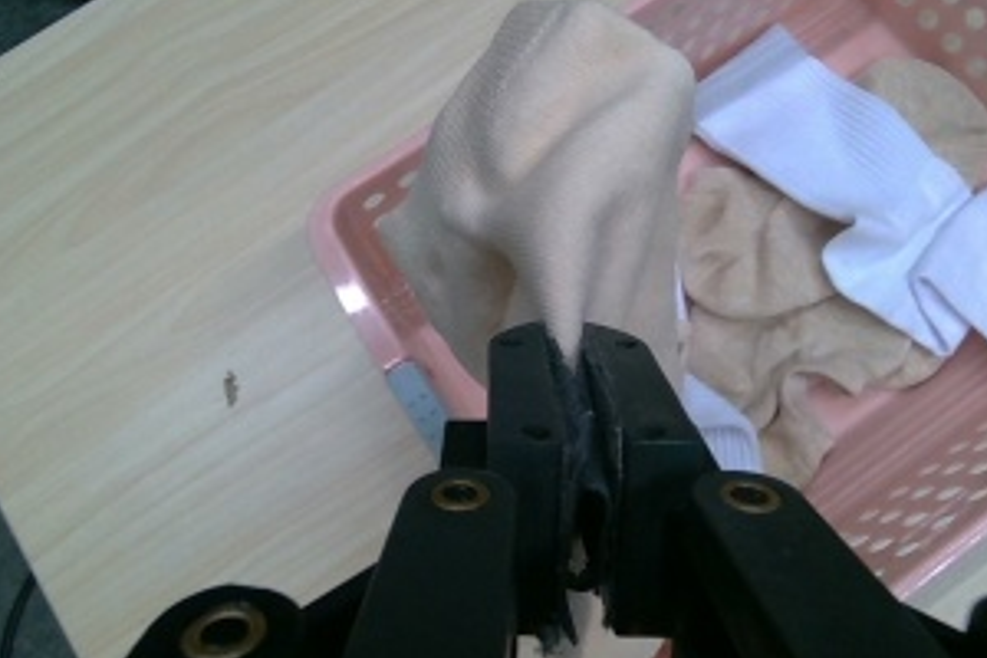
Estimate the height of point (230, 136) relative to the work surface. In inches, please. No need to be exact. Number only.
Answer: 0
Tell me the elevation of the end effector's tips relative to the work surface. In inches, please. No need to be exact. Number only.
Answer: 8
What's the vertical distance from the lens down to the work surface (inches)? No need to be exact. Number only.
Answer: 12
